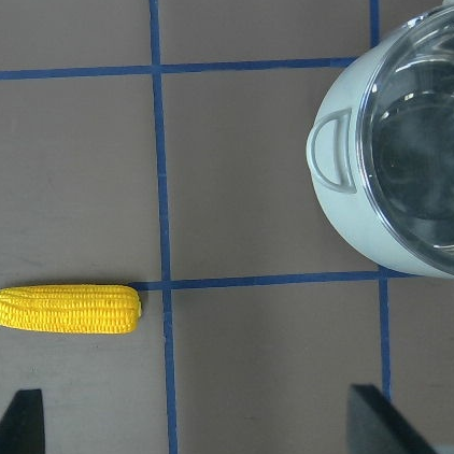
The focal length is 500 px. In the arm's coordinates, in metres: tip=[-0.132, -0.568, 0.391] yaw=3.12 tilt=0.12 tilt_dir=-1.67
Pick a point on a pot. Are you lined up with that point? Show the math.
Pot: at (401, 138)
Going straight down, the gripper lands at: (161, 275)
Offset right in the picture ≈ 0.246 m
Offset up in the picture ≈ 0.141 m
Picture right, in the arm's axes = (cos(yaw), sin(yaw)) = (cos(3.12), sin(3.12)) = (-1.000, 0.022)
Picture up, in the arm's axes = (-sin(yaw), cos(yaw)) = (-0.022, -1.000)
Move = offset right × picture right + offset up × picture up = 0.246 × (-1.000, 0.022) + 0.141 × (-0.022, -1.000) = (-0.249, -0.136) m
New position = tip + move = (-0.132, -0.568) + (-0.249, -0.136) = (-0.381, -0.704) m
Distance to move = √((-0.249)² + (-0.136)²) = 0.284 m
Lined up (within 0.02 m)? 0.284 ≥ 0.02, so no
